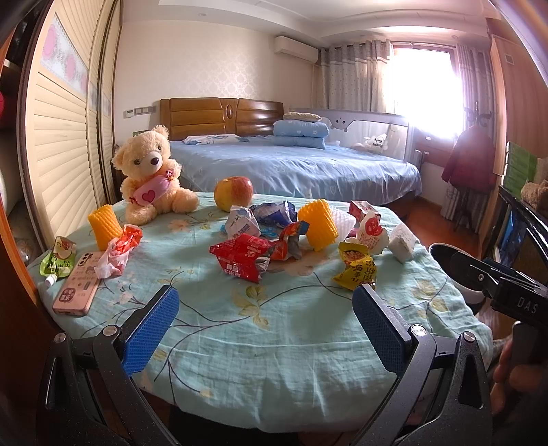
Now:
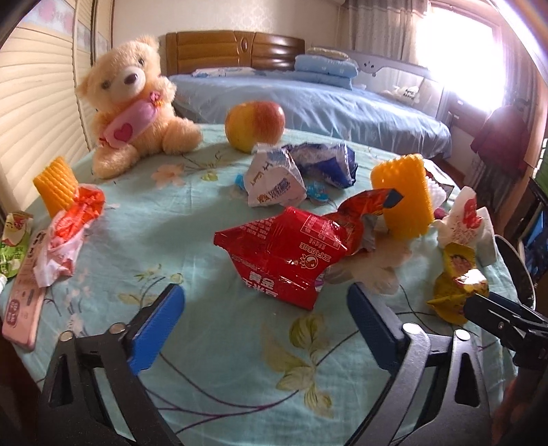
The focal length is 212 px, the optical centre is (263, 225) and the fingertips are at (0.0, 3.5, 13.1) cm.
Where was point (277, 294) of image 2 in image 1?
[240, 274]
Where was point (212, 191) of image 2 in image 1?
[207, 234]
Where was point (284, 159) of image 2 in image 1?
[246, 213]
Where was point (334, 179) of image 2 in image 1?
[281, 224]
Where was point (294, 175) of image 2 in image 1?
[252, 222]
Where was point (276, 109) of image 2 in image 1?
[246, 182]
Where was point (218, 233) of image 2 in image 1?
[210, 247]
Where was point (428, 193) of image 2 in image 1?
[332, 219]
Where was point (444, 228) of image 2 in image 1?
[355, 240]
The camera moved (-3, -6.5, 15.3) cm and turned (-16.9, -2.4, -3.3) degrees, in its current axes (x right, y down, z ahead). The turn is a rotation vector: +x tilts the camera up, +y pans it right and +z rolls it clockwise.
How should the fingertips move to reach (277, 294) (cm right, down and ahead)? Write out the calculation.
Match in image 1: (240, 274)
Lens distortion: small
Without the rotation = (240, 274) rotated by (16.9, 2.4, 3.3) degrees = (249, 209)
Shift in y = 209 - 294 = -85 px
Pixels from centre = 209 - 225 = -16 px
Depth = (focal length * move down - pixels from centre * move ahead) / shift = (212 * (-6.5) - (-16) * 15.3) / (-85) = (-1378 - (-244.8)) / (-85) = -1133.2 / (-85) = 13.3 cm
Right of the camera = (x - centre x) * depth / focal length = (277 - 263) * 13.3 / 212 = 0.9 cm
Down from the camera = (y - centre y) * depth / focal length = (294 - 225) * 13.3 / 212 = 4.3 cm
Offset = (right, down, depth) - fingertips = (0.9, 4.3, 13.3) - (0.0, 3.5, 13.1) = (0.9, 0.8, 0.2) cm
Between the fingers? maybe
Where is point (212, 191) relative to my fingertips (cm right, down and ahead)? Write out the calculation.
Match in image 1: (207, 234)
Lens distortion: too large to triangulate
Depth by eye: about 23.0 cm
Right of the camera: about -5.7 cm
Down from the camera: about -3.8 cm
Offset = (right, down, depth) - fingertips = (-5.7, -3.8, 23.0) - (0.0, 3.5, 13.1) = (-5.7, -7.3, 9.9) cm
Between the fingers? no
